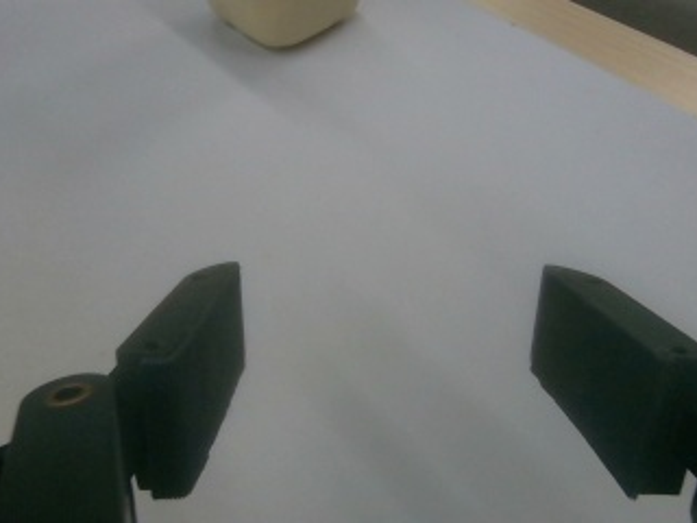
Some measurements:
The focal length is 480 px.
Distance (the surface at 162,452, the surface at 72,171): 22.3 cm
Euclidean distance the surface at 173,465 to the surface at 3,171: 24.6 cm
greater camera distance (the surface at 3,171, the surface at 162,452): The surface at 3,171
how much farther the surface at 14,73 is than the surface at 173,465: 22.2 cm
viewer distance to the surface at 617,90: 27.9 cm
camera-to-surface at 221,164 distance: 24.6 cm
